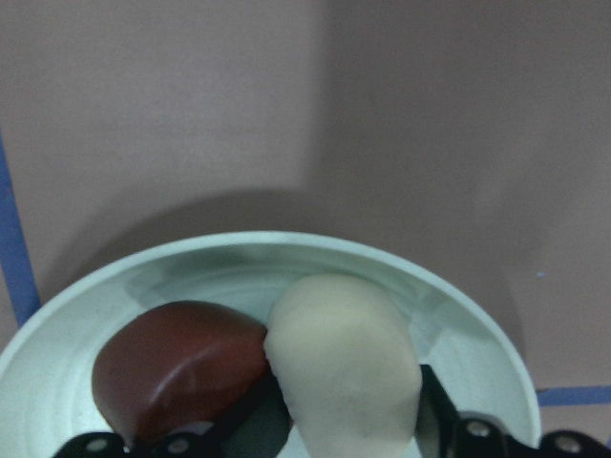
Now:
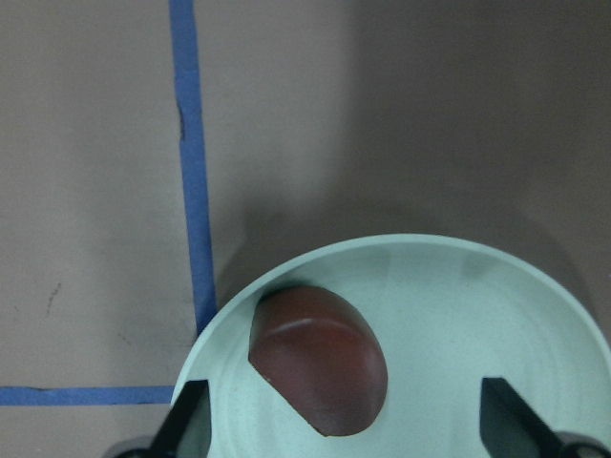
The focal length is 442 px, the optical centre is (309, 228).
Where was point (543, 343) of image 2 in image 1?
[455, 355]
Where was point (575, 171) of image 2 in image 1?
[498, 144]
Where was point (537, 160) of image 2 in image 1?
[449, 130]
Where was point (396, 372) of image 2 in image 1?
hidden
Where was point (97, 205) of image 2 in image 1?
out of view
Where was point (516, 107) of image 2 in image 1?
[421, 57]
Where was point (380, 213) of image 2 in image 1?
[248, 197]
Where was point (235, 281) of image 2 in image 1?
[67, 282]
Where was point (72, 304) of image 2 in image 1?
out of view
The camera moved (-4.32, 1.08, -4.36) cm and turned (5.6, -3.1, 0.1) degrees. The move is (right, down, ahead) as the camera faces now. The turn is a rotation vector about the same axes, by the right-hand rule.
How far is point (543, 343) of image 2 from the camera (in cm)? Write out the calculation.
Match in image 1: (455, 355)
Lens distortion: small
Without the rotation = (455, 355) rotated by (-5.6, 3.1, -0.1) degrees = (488, 406)
Shift in y = 406 - 343 = 63 px
Pixels from centre = 406 - 228 = 178 px
Depth = (focal length · move down - pixels from centre · move ahead) / shift = (442 · 1.08 - 178 · (-4.36)) / 63 = (477.36 - (-776.08)) / 63 = 1253.44 / 63 = 19.9 cm
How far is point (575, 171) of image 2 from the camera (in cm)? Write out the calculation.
Match in image 1: (498, 144)
Lens distortion: small
Without the rotation = (498, 144) rotated by (-5.6, 3.1, -0.1) degrees = (524, 186)
Shift in x = 524 - 575 = -51 px
Pixels from centre = 524 - 309 = 215 px
Depth = (focal length · move right - pixels from centre · move ahead) / shift = (442 · (-4.32) - 215 · (-4.36)) / (-51) = (-1909.44 - (-937.4)) / (-51) = -972.04 / (-51) = 19.1 cm
